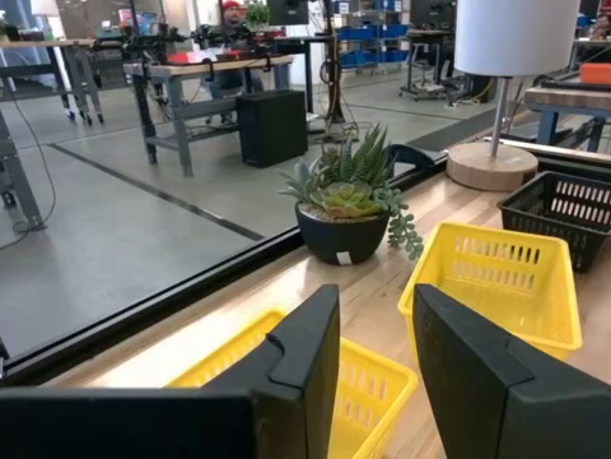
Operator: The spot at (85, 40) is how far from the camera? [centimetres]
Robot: Somewhere near 368.2 cm.
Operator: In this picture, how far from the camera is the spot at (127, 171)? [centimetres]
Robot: The spot at (127, 171) sits about 362.7 cm away.
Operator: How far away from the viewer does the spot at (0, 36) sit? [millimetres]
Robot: It's about 3475 mm away.
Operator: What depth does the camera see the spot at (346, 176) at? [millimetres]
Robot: That's 445 mm.
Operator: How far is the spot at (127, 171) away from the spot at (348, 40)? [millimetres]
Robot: Straight line: 2557 mm.
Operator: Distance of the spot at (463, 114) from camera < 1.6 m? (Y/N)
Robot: N
